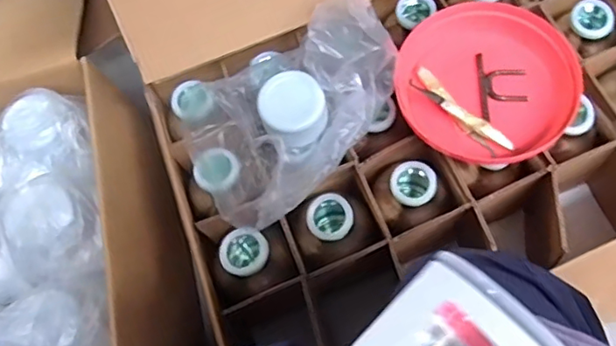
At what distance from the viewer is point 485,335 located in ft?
0.876

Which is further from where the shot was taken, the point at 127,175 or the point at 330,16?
the point at 127,175

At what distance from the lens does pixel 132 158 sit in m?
0.793

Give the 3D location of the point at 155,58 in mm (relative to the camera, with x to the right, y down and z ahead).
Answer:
(-190, -144, 726)

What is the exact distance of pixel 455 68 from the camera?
0.769 meters

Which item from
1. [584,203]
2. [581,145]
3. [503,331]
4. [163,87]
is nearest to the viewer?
[503,331]

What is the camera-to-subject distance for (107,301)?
0.658 meters

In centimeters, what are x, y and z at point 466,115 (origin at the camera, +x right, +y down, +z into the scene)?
(20.5, -7.4, 71.3)

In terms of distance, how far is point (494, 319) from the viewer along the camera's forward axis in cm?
26.9

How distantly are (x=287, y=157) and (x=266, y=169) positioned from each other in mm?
33

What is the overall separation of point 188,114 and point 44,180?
0.631 feet

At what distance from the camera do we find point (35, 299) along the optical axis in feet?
2.243

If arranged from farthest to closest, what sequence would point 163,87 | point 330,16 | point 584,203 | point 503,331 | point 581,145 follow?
1. point 584,203
2. point 163,87
3. point 581,145
4. point 330,16
5. point 503,331

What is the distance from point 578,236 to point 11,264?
93.0 centimetres

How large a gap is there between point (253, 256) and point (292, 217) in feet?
0.248

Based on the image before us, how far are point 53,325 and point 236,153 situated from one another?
28.4 cm

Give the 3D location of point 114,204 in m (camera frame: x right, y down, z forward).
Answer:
(-0.235, 0.037, 0.722)

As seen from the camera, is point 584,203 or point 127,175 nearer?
point 127,175

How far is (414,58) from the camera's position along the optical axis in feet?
2.526

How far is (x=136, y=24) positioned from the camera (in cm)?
71.6

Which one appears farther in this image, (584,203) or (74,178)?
(584,203)

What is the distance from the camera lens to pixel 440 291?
0.297 metres

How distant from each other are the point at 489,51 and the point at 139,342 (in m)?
0.573
